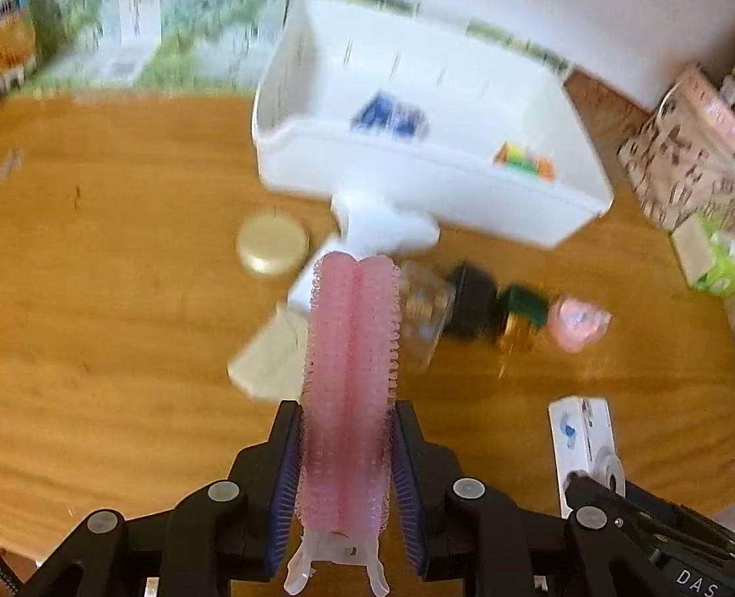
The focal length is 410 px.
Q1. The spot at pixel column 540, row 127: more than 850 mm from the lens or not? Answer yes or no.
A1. no

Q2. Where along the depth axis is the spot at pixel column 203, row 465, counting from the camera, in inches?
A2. approx. 8.8 in

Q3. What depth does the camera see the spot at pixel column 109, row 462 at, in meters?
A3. approx. 0.204 m

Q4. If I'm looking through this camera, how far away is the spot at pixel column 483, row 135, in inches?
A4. approx. 17.4 in

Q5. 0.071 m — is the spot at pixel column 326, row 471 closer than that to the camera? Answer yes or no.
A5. no

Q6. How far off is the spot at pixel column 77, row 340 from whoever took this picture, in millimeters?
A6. approx. 232 mm

